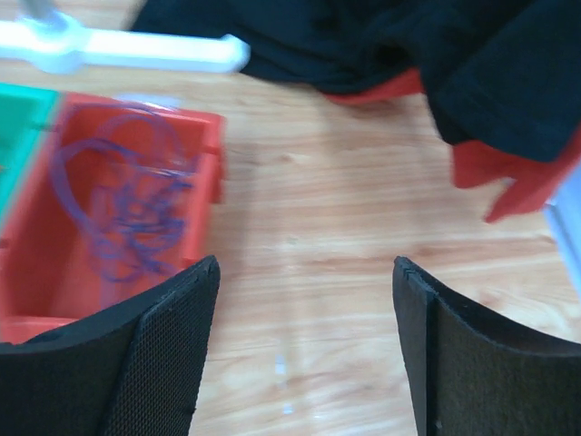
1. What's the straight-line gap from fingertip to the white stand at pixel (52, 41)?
About 38.2 centimetres.
